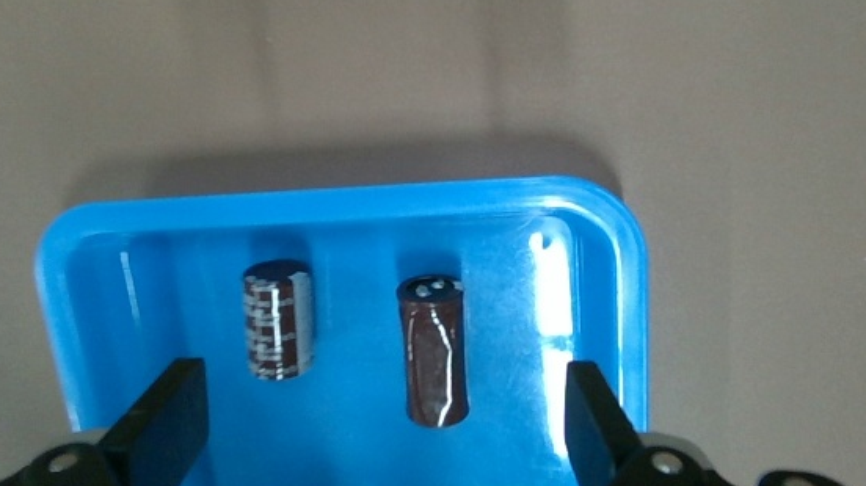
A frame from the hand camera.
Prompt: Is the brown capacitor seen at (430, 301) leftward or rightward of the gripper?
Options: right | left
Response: right

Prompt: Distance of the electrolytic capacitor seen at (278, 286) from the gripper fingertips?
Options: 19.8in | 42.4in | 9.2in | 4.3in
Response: 4.3in

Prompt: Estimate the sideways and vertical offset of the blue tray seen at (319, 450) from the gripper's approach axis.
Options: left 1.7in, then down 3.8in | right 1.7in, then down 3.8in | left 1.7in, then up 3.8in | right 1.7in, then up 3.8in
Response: left 1.7in, then down 3.8in

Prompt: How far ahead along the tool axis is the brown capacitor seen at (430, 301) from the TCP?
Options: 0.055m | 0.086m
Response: 0.086m

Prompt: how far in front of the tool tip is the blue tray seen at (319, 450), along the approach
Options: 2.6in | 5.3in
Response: 5.3in

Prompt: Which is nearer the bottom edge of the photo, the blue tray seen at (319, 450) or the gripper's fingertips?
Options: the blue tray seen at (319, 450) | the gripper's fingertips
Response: the blue tray seen at (319, 450)

